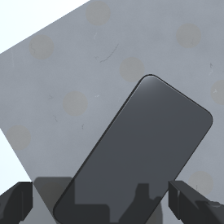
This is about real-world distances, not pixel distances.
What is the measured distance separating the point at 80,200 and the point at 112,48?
132mm

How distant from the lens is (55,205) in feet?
0.621

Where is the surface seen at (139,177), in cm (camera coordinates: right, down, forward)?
(2.2, 5.5, 19.2)

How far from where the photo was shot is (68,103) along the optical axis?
198 millimetres

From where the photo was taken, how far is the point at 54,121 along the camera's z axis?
0.197 meters

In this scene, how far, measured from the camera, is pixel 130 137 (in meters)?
0.191

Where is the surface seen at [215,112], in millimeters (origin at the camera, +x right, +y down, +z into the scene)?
(89, 1, 203)

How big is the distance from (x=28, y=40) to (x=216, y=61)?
0.164 meters

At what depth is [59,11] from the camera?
0.651 feet

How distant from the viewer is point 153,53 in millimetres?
201

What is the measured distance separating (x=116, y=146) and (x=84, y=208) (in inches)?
2.28

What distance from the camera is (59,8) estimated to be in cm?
19.8

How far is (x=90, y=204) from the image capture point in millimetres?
190

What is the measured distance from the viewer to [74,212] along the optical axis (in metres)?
0.189

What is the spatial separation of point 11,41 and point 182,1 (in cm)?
15.3

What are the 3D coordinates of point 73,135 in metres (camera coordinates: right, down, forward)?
(-0.034, 0.020, 0.198)
